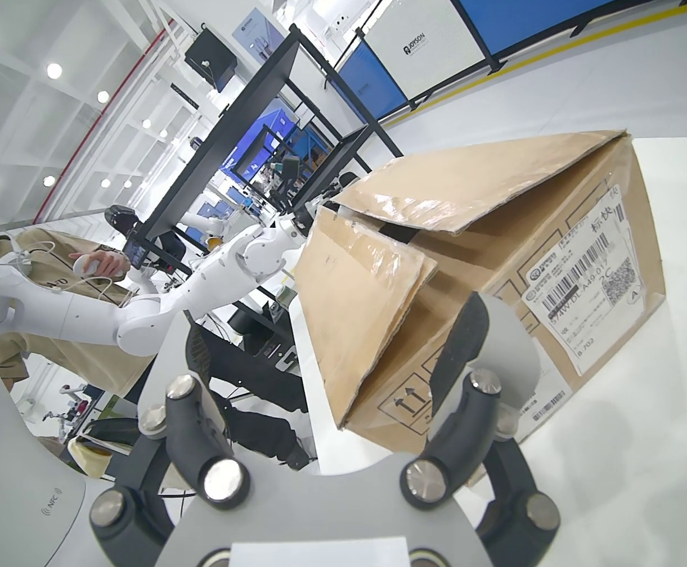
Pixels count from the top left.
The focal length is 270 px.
> How far is pixel (417, 44) to the box seen at (493, 222)?
3450 mm.
> distance camera pixel (398, 9)
2406 mm.
> How much distance separates the camera from the box seen at (493, 222)?
183 mm.
